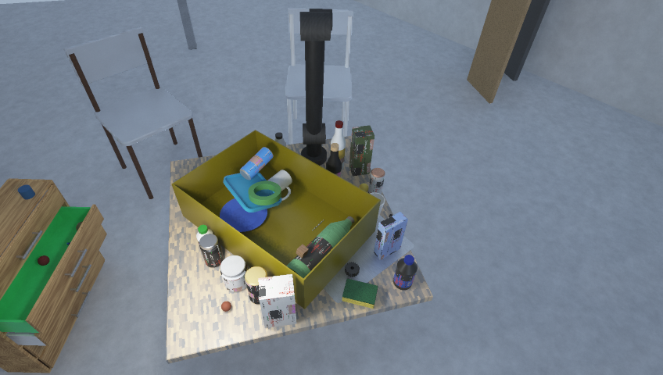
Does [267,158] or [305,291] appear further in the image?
[267,158]

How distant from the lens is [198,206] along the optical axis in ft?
4.306

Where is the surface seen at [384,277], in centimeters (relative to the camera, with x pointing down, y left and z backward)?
(30.3, -17.7, -132.3)

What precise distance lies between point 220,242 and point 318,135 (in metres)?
0.566

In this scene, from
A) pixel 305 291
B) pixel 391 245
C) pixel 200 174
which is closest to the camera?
pixel 305 291

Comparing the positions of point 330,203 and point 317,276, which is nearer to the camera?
point 317,276

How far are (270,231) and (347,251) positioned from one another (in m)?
0.308

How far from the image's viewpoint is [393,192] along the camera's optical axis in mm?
2593

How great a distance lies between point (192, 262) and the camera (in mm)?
1340

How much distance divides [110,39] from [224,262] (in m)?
1.679

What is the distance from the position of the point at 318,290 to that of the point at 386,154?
1758 mm

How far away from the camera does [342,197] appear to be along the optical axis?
1461 mm

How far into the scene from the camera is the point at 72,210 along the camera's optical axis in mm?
1830

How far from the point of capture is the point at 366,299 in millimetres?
1230

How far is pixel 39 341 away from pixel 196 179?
36.41 inches

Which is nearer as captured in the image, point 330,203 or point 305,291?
point 305,291

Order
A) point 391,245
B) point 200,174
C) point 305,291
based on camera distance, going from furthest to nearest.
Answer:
1. point 200,174
2. point 391,245
3. point 305,291

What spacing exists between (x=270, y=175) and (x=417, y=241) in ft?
3.550

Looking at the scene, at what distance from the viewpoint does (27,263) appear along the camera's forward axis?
1661 millimetres

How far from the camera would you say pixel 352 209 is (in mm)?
1469

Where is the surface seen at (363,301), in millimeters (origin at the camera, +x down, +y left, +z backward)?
(353, -98, -1226)

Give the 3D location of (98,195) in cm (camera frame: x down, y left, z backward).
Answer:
(5.2, 146.8, -249.1)

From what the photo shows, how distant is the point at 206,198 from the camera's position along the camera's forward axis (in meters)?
1.534
